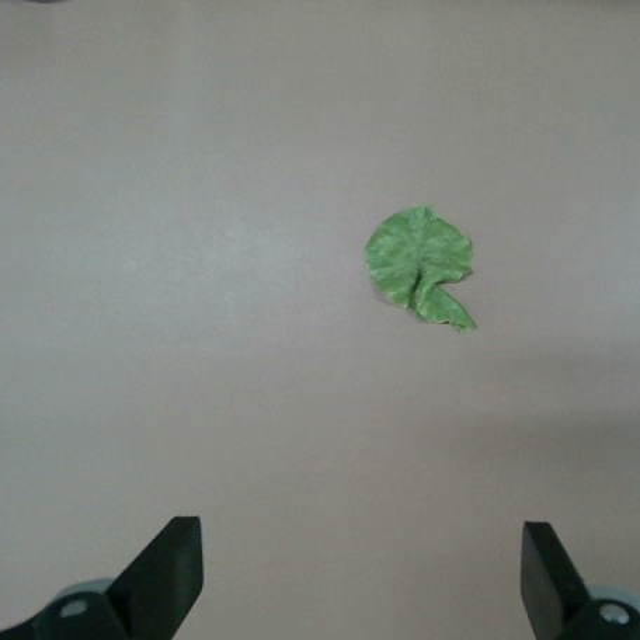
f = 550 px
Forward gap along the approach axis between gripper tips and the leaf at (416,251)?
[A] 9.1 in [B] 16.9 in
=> B
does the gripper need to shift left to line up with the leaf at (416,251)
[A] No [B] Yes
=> A
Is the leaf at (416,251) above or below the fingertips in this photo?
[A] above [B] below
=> A
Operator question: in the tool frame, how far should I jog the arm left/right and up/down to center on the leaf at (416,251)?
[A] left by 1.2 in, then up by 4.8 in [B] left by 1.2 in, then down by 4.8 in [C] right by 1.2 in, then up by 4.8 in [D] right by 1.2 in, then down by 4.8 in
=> C
